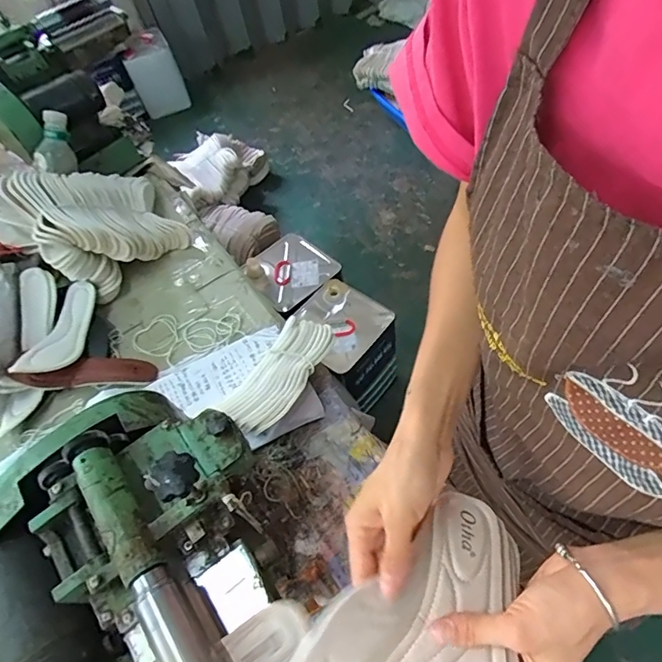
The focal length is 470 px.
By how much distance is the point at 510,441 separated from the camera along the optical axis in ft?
1.31

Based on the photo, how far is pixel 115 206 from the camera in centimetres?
97.3

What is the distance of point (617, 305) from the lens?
193 mm

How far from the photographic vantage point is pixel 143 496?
489 millimetres

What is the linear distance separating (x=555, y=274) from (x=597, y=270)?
0.02 m

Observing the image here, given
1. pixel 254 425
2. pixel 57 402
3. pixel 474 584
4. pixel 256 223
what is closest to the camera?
pixel 474 584

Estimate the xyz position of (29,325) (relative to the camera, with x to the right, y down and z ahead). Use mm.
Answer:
(-551, -8, 903)

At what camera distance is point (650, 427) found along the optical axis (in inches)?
9.31

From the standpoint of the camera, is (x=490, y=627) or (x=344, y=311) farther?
(x=344, y=311)

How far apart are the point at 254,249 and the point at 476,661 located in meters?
1.66

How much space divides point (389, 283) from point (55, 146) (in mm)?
1079

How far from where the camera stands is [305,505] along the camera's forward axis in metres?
0.63

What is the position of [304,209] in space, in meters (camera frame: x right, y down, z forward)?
(-0.108, -0.524, 2.064)

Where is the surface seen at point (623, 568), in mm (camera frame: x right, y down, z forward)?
(182, 147, 278)

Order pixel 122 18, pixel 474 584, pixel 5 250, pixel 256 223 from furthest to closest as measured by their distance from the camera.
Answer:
pixel 256 223
pixel 122 18
pixel 5 250
pixel 474 584

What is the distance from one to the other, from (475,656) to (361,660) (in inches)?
2.89

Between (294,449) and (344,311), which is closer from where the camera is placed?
(294,449)

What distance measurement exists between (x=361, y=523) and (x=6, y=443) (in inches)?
27.86

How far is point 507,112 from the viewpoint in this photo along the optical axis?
239 mm

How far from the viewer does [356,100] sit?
2378 mm

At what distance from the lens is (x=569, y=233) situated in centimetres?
19.3

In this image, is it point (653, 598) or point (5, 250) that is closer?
point (653, 598)

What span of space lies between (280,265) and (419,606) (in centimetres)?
118.4
